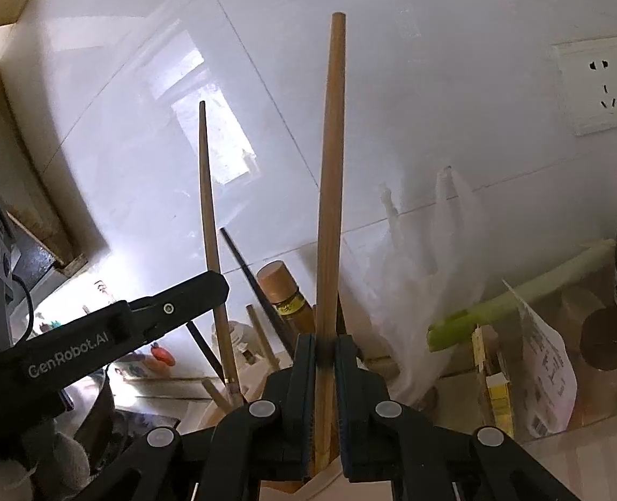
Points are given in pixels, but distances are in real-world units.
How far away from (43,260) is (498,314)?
61.1 centimetres

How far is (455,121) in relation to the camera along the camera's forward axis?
0.815ft

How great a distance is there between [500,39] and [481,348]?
255 millimetres

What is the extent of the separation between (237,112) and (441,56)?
19.5 centimetres

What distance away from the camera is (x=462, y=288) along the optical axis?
0.300 m

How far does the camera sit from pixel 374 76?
9.84 inches

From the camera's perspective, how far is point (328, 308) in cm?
12.1

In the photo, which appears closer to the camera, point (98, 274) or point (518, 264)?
point (518, 264)

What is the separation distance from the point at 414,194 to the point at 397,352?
0.189 meters

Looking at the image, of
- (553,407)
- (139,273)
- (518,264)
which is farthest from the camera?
(139,273)

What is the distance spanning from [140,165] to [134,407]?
59.4cm

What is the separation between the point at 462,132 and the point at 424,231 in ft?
0.330

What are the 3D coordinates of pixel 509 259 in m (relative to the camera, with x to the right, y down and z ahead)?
(0.201, 0.008, 0.289)

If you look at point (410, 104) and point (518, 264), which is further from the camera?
point (518, 264)

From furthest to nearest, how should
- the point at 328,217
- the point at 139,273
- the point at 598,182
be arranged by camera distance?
the point at 139,273
the point at 598,182
the point at 328,217

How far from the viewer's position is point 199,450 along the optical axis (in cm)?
6.6

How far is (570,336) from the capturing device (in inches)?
8.83

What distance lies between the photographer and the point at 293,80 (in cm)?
27.0

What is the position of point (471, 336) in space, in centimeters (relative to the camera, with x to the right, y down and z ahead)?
(13.5, 7.1, 24.5)

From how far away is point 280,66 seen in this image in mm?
266

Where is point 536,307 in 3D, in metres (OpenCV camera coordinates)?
(0.221, 0.054, 0.263)

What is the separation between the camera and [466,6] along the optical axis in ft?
0.633
